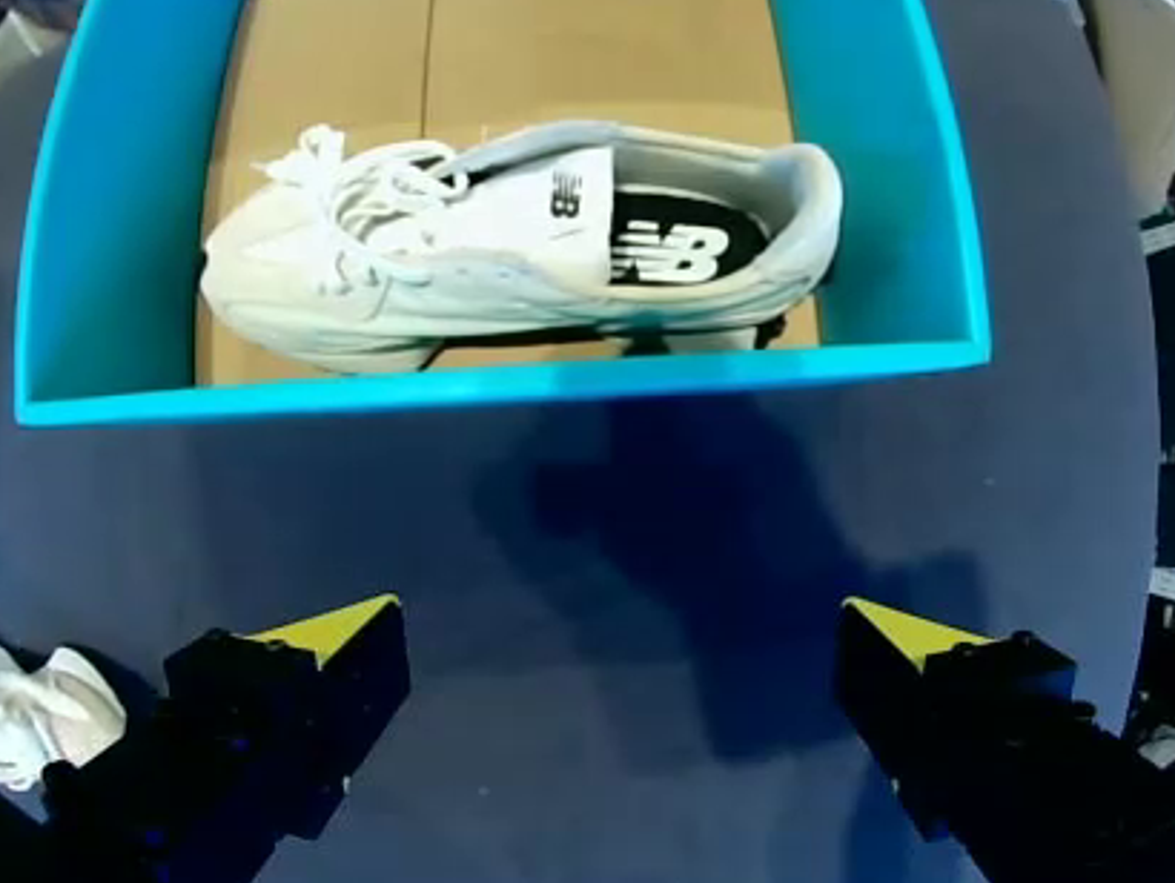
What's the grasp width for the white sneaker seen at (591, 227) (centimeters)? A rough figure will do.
8 centimetres.
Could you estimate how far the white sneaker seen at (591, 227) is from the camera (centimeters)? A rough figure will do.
20 centimetres.
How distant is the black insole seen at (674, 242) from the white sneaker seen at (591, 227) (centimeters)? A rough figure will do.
7 centimetres.
